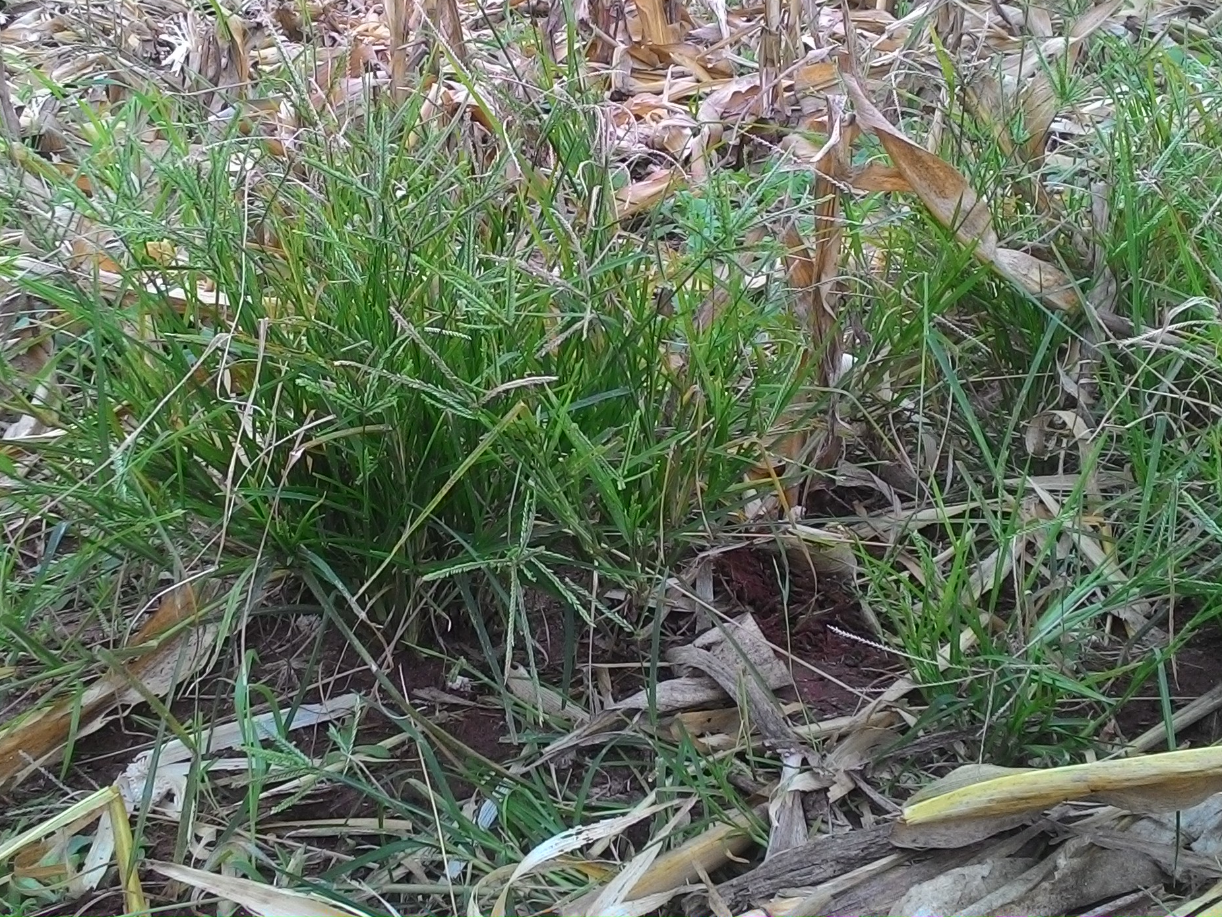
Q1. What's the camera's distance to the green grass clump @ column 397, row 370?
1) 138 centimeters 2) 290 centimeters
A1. 1) 138 centimeters

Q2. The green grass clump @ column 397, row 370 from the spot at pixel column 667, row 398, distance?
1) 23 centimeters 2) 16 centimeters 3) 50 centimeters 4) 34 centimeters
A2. 1) 23 centimeters

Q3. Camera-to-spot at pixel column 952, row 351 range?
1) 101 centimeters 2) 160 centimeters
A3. 2) 160 centimeters

